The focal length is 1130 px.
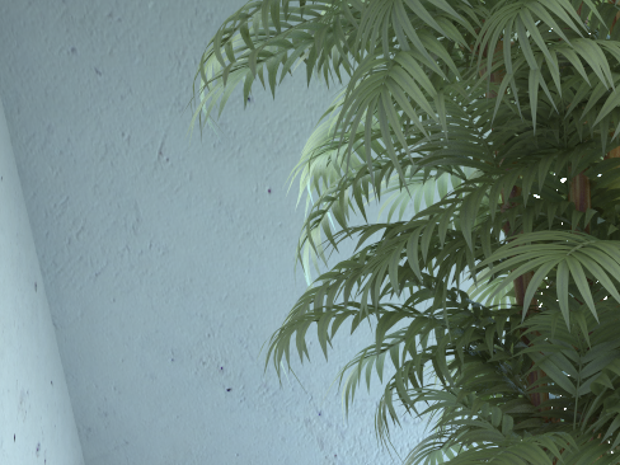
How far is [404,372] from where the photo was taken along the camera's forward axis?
56.4 inches

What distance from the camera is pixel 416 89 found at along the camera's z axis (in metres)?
1.20

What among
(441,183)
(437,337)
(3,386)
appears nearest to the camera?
(437,337)

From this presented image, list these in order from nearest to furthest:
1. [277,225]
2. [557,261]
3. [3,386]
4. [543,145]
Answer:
1. [557,261]
2. [543,145]
3. [3,386]
4. [277,225]

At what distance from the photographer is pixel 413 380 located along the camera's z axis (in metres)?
1.54

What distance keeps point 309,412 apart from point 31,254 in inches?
31.7

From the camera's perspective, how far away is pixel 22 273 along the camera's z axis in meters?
2.47

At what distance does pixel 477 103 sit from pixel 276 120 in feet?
3.53

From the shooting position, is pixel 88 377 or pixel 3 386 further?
pixel 88 377

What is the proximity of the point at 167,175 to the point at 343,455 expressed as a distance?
92 centimetres

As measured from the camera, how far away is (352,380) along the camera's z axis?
5.58 ft

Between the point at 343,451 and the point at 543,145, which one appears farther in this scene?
the point at 343,451

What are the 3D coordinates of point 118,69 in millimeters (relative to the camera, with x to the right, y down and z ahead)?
(-395, -337, 2336)

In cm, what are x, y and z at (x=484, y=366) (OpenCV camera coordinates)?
(23, 18, 150)

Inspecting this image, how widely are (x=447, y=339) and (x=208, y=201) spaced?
3.83 ft

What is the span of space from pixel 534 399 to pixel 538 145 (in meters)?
0.34

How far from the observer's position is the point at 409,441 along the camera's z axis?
288cm

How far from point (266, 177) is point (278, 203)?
0.07 m

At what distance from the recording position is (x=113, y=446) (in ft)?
9.56

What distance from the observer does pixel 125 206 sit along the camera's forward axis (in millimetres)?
2515

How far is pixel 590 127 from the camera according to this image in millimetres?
1338

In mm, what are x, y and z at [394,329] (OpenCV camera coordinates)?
(201, 232, 2685)

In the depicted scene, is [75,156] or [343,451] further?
[343,451]
